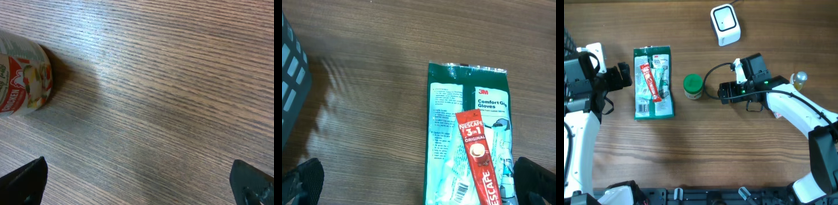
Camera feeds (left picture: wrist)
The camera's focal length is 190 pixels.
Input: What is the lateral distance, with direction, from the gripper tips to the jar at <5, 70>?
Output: left by 8.4 centimetres
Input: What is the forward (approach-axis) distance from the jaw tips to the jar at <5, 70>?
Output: about 4.4 centimetres
